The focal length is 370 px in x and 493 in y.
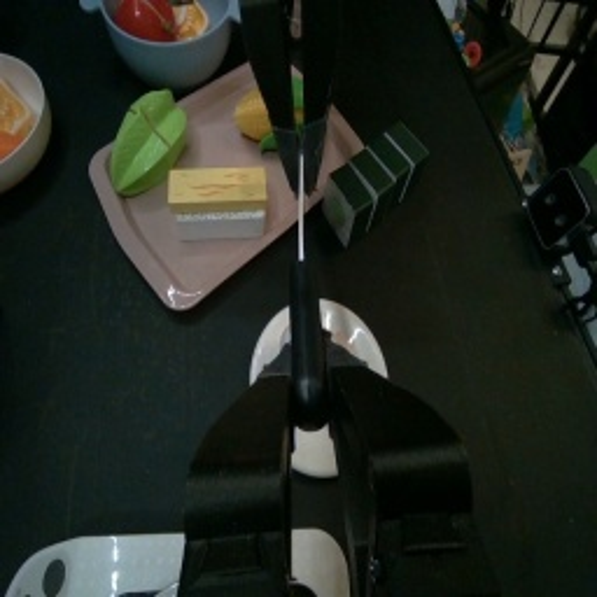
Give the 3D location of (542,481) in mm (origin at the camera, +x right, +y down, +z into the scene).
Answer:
(193, 108, 289)

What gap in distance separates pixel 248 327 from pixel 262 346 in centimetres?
2.1

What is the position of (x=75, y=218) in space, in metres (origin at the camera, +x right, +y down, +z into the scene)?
(-0.200, -0.056, 0.325)

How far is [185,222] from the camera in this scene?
12.42 inches

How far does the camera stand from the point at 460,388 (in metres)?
0.309

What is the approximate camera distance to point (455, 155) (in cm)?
40.7

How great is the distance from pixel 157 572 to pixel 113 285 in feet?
0.566

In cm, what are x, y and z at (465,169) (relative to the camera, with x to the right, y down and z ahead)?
(18.2, -10.9, 40.0)

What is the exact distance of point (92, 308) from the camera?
0.974 feet

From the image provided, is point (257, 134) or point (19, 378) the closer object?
point (19, 378)

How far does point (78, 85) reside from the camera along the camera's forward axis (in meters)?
0.380

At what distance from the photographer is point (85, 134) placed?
35.9 centimetres

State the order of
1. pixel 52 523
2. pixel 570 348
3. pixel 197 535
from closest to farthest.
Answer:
pixel 197 535 → pixel 52 523 → pixel 570 348

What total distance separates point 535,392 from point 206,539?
0.331 meters

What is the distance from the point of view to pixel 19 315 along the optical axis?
28.8 centimetres

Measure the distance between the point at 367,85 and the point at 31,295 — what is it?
0.379 m

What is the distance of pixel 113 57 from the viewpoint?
40.1 cm

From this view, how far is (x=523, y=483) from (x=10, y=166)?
1.529 feet

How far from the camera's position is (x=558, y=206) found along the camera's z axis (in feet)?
1.156

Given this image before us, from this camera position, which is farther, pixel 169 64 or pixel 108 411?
pixel 169 64

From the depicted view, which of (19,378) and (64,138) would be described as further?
(64,138)

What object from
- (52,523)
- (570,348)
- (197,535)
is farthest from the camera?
(570,348)

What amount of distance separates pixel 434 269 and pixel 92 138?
1.144 feet
